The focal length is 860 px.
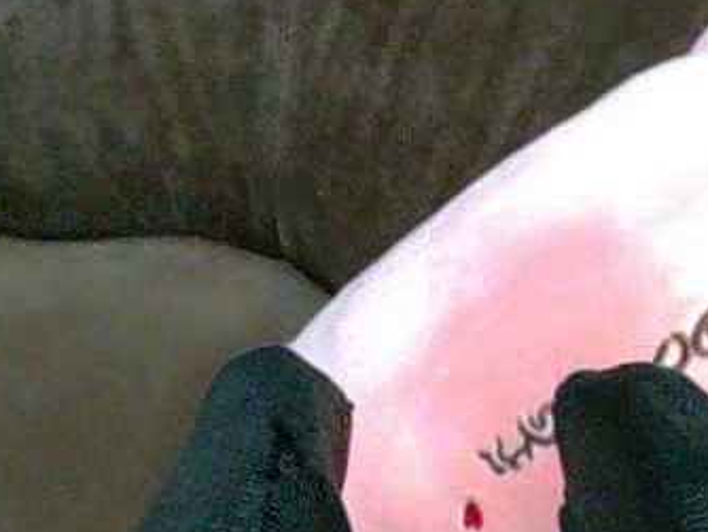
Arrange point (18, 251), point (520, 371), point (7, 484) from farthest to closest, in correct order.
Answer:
point (18, 251), point (7, 484), point (520, 371)

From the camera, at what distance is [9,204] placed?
0.697 meters

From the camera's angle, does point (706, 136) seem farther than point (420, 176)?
No

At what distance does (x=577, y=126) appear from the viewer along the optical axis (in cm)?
39.2

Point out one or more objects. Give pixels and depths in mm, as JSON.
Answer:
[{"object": "pillow", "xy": [658, 270], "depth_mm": 303}]

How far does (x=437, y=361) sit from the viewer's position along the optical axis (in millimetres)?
338

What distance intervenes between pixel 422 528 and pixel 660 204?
0.153m

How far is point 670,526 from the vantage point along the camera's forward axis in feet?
0.220

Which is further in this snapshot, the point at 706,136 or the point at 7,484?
the point at 7,484

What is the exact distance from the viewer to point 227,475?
7.1 centimetres

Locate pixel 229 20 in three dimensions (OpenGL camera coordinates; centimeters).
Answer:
(-8.9, 17.7, -63.5)

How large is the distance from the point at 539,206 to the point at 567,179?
0.018m

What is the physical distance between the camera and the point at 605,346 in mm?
297

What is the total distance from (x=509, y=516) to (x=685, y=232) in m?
0.121

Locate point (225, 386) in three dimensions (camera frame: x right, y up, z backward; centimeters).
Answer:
(-1.3, -1.3, -9.0)

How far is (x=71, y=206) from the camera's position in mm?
707

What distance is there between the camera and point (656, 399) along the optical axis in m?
0.084

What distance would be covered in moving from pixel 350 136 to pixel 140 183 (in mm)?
192
